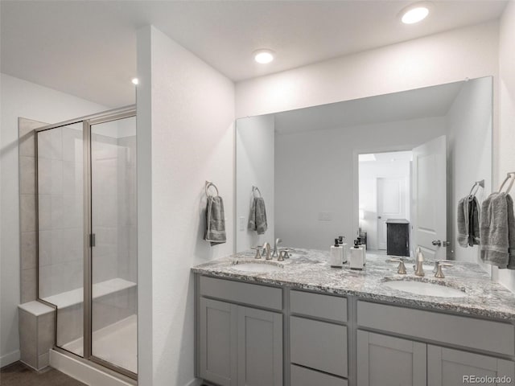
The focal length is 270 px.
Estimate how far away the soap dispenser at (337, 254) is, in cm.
194.5
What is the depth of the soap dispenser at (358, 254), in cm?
186.7
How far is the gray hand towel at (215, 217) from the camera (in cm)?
209.6
